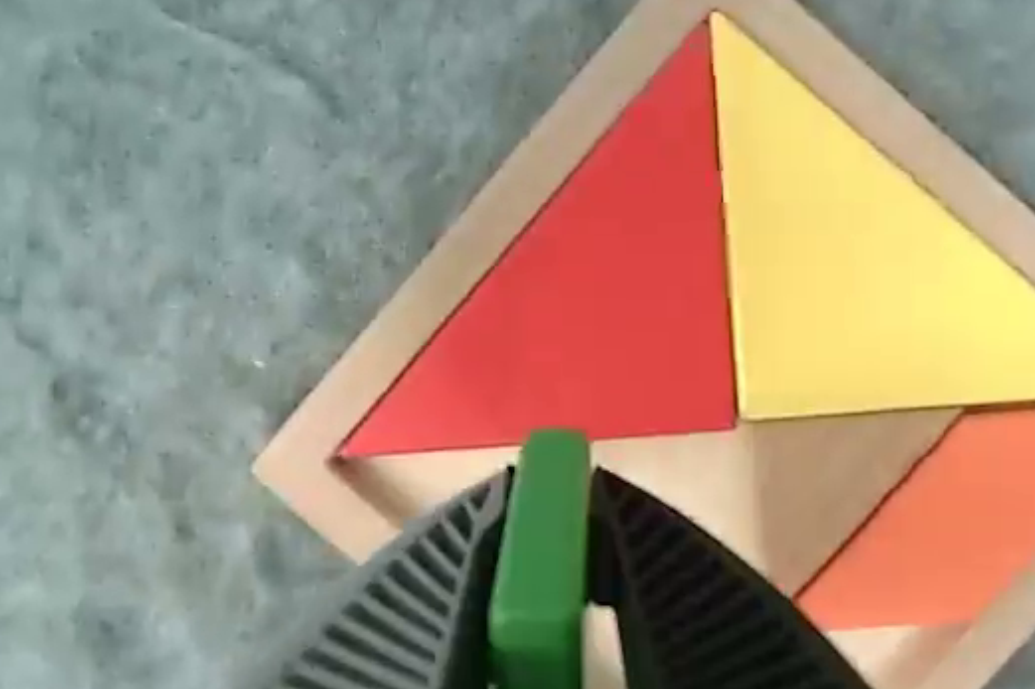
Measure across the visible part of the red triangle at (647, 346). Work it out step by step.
Real size ~ 4.6 cm
Endpoints: (518, 237), (733, 419)
Size in pixels = sqrt((733 - 518)**2 + (419 - 237)**2) = 282 px
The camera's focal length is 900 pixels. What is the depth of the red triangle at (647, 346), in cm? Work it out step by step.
Depth = focal length * real size / size in pixels = 900 * 4.6 / 282 = 14.7 cm
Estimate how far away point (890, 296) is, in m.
0.14
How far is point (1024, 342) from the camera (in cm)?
14.5
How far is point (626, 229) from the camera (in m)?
0.14
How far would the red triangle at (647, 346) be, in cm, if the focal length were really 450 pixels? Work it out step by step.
Depth = focal length * real size / size in pixels = 450 * 4.6 / 282 = 7.3 cm
